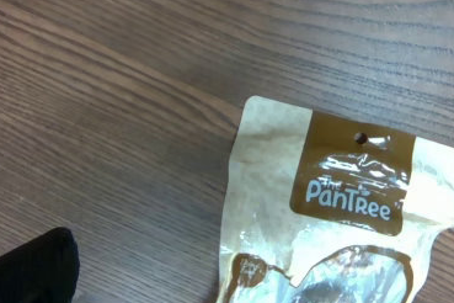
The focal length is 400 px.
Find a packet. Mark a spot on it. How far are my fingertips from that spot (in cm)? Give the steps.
Where the fingertips would meet: at (276, 251), depth ~ 9.5 cm
Packet: at (348, 189), depth ~ 24.8 cm
Forward = object depth - fingertip depth = 24.8 - 9.5 = 15.3 cm
Right of the fingertips ~ 4.3 cm
Down from the fingertips ~ 1.5 cm
Total distance = sqrt(forward**2 + right**2 + down**2) = sqrt(15.3**2 + 4.3**2 + 1.5**2) = 16.0 cm
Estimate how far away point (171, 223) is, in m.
0.271
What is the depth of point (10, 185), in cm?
26.9
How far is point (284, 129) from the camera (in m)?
0.265
